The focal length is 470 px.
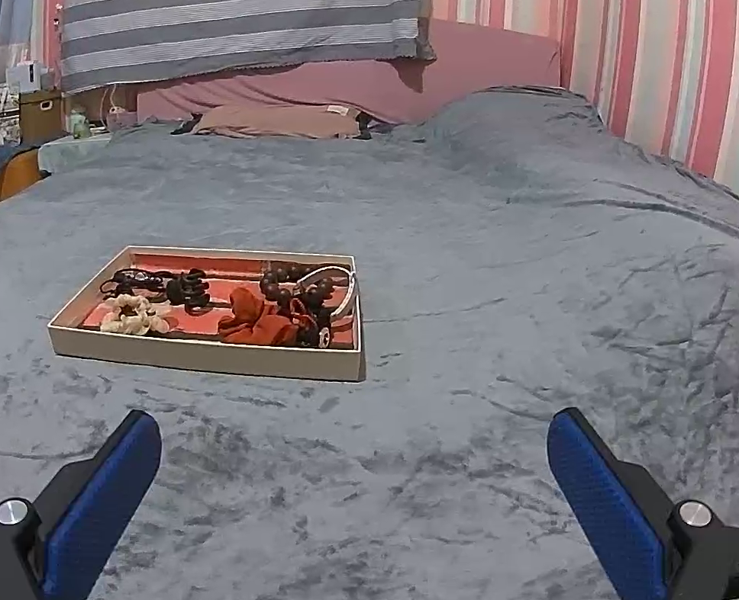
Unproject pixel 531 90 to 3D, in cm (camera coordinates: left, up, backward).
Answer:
(-70.1, 88.7, -179.4)

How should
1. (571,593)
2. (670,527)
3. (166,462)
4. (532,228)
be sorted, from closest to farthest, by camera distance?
1. (670,527)
2. (571,593)
3. (166,462)
4. (532,228)

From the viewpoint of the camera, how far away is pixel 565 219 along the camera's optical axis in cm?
79.9

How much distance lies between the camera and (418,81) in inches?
76.50

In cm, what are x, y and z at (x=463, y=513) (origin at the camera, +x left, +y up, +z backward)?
(-7.2, -16.0, -32.5)

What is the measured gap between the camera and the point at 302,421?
395 mm

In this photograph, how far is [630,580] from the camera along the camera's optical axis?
0.068 metres

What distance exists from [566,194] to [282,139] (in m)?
1.092

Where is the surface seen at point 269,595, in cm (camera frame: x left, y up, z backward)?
(6.0, -18.5, -24.8)

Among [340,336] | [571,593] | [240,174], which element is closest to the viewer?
[571,593]

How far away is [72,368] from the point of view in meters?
0.410

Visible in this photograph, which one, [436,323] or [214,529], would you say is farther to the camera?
[436,323]

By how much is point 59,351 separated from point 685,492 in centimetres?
63.1

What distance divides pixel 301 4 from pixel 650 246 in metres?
1.791

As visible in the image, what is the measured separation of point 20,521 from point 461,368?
44.7cm

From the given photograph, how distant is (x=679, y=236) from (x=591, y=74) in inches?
60.13

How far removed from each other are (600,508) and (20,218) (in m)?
1.071

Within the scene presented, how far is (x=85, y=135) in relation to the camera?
6.158ft

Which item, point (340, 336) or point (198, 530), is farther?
point (340, 336)

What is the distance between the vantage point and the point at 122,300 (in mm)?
491

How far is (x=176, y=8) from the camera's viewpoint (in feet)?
5.525

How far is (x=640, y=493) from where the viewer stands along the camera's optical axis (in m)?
0.078

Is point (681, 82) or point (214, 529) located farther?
point (681, 82)
